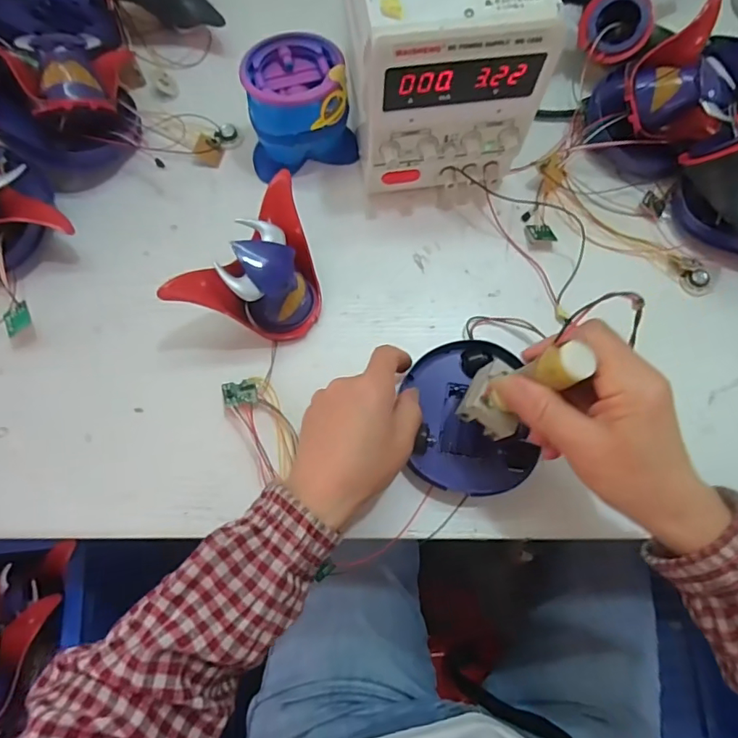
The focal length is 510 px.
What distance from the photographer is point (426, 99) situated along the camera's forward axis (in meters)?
0.358

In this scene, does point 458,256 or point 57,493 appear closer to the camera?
point 57,493

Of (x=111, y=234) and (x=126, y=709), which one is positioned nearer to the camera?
(x=126, y=709)

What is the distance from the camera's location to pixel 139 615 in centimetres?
27.0

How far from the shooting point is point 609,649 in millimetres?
505

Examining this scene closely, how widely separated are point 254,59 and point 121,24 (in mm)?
189

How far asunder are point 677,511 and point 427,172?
0.314m

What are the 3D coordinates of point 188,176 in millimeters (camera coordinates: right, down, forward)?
(-160, -171, 451)

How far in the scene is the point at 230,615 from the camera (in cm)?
27.3

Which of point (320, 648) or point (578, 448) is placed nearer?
point (578, 448)

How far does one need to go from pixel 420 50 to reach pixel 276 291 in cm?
18.1

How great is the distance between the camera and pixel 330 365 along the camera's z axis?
40.2cm

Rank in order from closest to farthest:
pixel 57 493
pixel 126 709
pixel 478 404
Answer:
pixel 126 709
pixel 478 404
pixel 57 493

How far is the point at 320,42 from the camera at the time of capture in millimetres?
405

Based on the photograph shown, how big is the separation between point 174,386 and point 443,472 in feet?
0.708

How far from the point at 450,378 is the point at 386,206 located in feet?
0.561

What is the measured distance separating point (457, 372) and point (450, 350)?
0.060ft

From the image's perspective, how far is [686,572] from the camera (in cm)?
26.7

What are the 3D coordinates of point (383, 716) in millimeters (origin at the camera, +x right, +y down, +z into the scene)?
(12, 298, 437)

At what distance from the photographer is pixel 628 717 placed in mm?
476

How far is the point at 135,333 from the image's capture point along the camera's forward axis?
0.406 m

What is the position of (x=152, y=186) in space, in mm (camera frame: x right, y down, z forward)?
(-189, -159, 445)

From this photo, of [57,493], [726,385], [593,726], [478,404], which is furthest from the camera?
[593,726]
